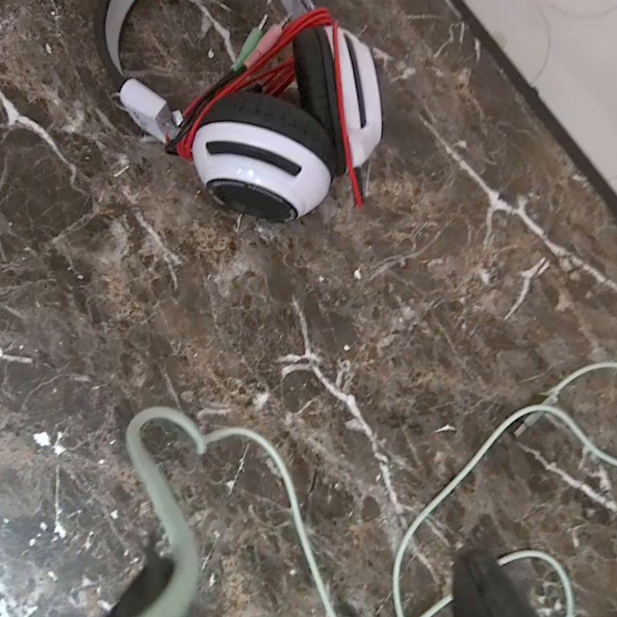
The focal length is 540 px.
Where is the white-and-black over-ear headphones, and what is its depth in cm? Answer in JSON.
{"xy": [265, 148], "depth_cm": 33.5}
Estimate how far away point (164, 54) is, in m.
0.430
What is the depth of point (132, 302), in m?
0.390
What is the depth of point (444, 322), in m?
0.450
